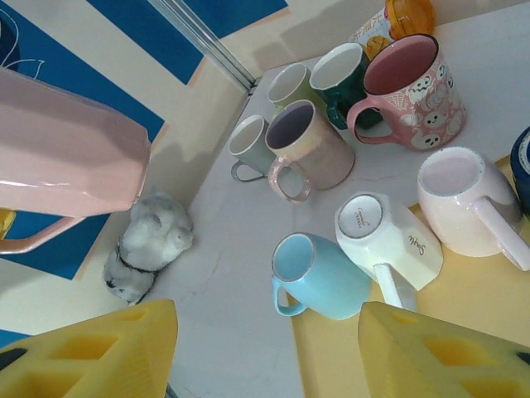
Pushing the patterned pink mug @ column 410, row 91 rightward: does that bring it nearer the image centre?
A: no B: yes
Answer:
A: no
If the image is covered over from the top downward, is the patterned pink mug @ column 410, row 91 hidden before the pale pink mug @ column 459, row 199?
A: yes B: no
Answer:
A: yes
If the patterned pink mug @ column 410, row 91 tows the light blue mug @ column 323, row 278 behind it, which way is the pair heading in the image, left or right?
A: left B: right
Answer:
B: right
